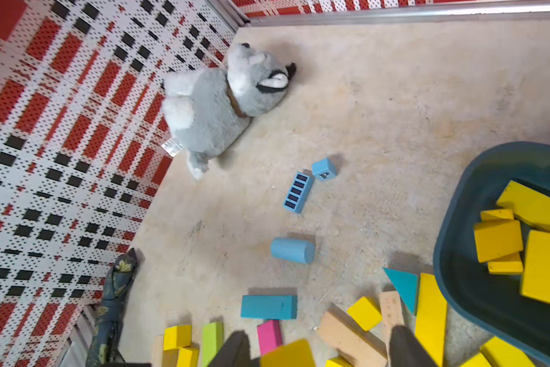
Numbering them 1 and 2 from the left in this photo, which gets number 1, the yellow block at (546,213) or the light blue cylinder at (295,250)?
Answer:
the light blue cylinder
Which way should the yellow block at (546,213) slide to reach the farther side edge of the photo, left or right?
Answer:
left
